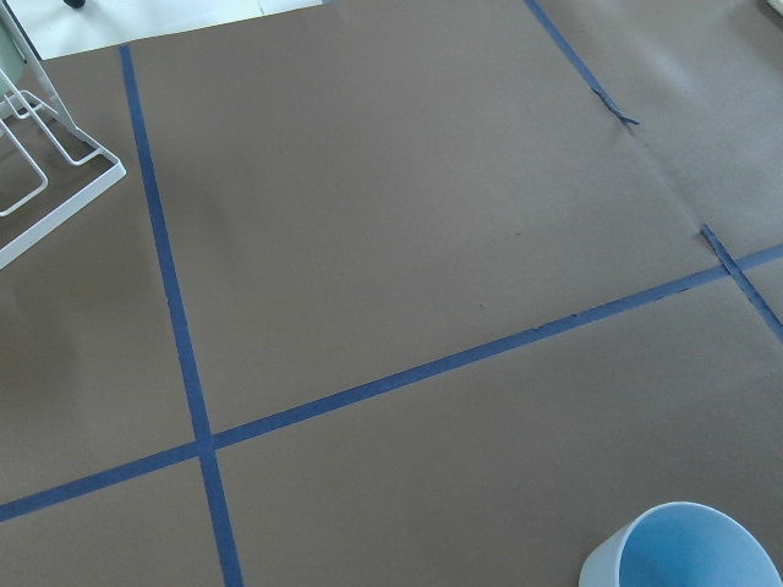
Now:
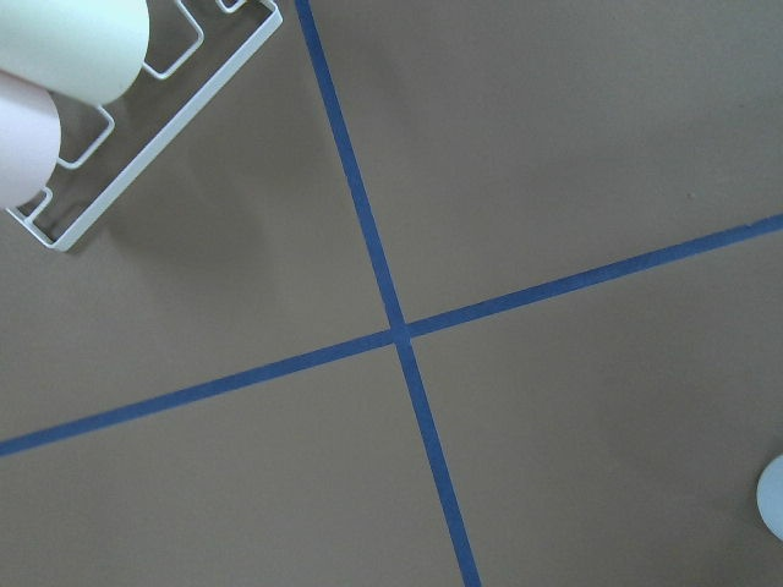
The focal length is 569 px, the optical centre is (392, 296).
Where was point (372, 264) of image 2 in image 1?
[183, 377]
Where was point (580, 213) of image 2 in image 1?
[385, 324]
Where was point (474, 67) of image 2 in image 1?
[291, 208]
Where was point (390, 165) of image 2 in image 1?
[210, 287]
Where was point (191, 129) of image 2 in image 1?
[21, 260]
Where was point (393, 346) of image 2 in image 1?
[196, 459]
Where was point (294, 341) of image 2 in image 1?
[89, 459]
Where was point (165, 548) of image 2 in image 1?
out of view
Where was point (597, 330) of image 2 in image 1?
[405, 432]
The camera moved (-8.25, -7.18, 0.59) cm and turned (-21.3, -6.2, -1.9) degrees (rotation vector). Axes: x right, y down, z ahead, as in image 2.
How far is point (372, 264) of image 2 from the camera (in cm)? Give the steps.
Same point in image 1: (183, 377)
Lens distortion: small
With the camera's turn undone = (183, 377) rotated by (21.3, 6.2, 1.9) degrees = (249, 157)
Disparity in x = 249 - 372 = -123 px
Pixels from centre = 249 - 392 = -143 px
Depth = (focal length · move right - pixels from centre · move ahead) / disparity = (569 · (-8.25) - (-143) · 0.59) / (-123) = (-4694.25 - (-84.37)) / (-123) = -4609.88 / (-123) = 37.5 cm
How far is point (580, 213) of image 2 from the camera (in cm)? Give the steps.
Same point in image 1: (385, 324)
Lens distortion: small
With the camera's turn undone = (385, 324) rotated by (21.3, 6.2, 1.9) degrees = (451, 106)
Disparity in x = 451 - 580 = -129 px
Pixels from centre = 451 - 392 = 59 px
Depth = (focal length · move right - pixels from centre · move ahead) / disparity = (569 · (-8.25) - 59 · 0.59) / (-129) = (-4694.25 - 34.81) / (-129) = -4729.06 / (-129) = 36.7 cm
